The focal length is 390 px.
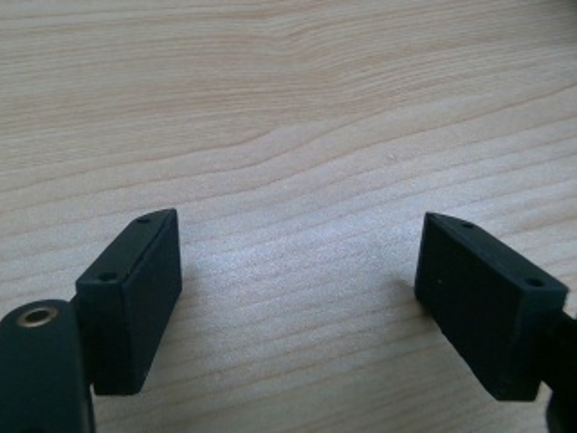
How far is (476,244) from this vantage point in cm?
8.0

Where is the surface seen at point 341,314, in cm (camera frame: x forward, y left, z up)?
(11.1, -1.5, -2.8)

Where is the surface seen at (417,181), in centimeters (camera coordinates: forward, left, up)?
(13.4, -4.3, 1.2)

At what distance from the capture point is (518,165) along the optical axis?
141 mm

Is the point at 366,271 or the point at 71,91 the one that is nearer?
the point at 366,271

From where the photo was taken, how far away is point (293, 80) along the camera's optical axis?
0.501 feet

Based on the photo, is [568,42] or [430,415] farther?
[568,42]

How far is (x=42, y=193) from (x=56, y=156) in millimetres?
15

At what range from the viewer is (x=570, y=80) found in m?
0.162

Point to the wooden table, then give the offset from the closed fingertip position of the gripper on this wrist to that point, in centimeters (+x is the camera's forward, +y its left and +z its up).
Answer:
[258,109], offset (3.1, 1.3, 4.7)

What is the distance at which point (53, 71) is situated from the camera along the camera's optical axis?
0.483ft

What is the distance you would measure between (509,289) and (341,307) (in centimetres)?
5.0

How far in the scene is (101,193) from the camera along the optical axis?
12.3 cm

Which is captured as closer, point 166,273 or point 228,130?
point 166,273

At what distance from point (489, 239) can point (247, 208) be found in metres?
0.069

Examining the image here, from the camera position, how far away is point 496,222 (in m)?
0.129

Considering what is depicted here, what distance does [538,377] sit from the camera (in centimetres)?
7.1

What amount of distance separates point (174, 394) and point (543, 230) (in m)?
0.121
